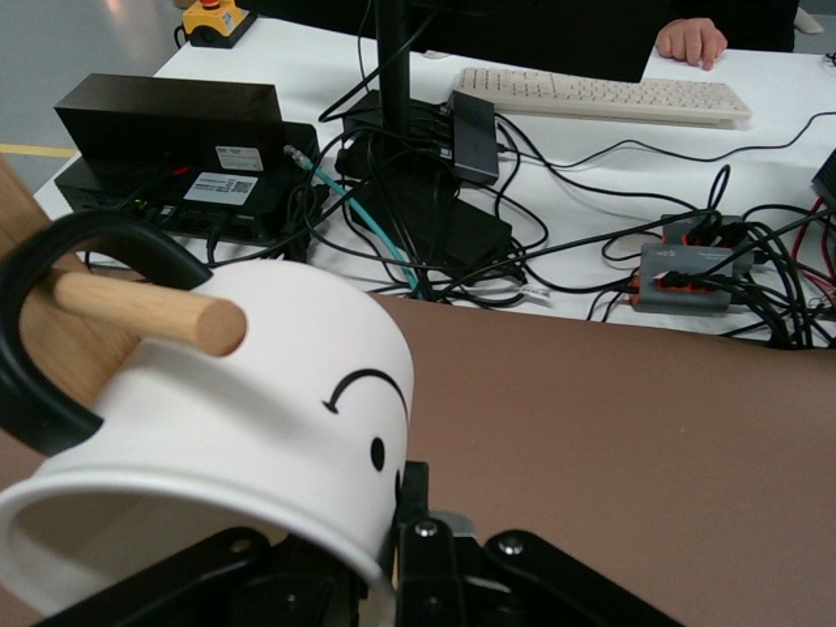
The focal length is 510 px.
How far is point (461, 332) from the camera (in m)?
0.500
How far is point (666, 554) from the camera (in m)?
0.372
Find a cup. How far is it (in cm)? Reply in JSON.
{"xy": [224, 393], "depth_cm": 11.2}
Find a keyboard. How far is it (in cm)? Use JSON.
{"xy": [601, 96], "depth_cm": 76.5}
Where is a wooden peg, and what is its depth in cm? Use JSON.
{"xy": [150, 312], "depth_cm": 9.3}
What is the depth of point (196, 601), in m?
0.097
